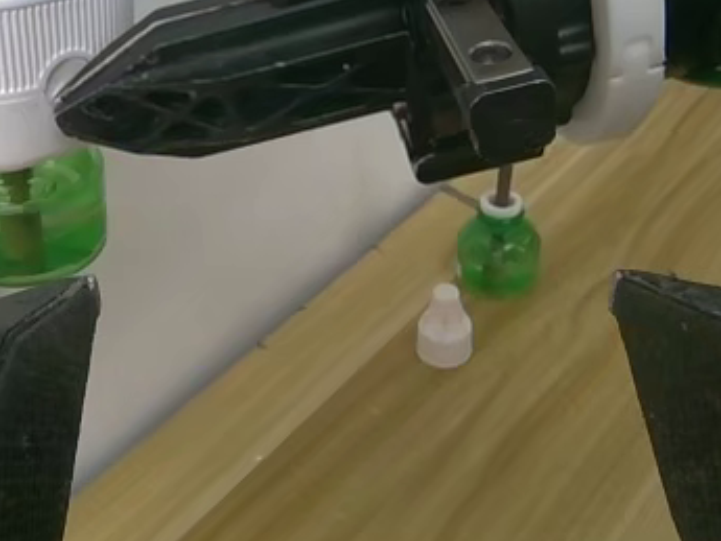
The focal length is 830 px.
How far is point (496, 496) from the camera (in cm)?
35.8
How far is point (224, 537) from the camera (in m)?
0.359
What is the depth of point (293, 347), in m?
0.448
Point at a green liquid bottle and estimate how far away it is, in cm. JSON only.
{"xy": [13, 212], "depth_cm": 20.6}
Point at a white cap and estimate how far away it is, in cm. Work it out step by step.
Pixel: (446, 328)
Endpoints: (445, 283), (445, 368)
Size in the image = 368 - 283 = 85 px
Physical size ≈ 4.4 cm
Distance from the camera = focal length * physical size / size in the image = 830 * 4.4 / 85 = 43.0 cm
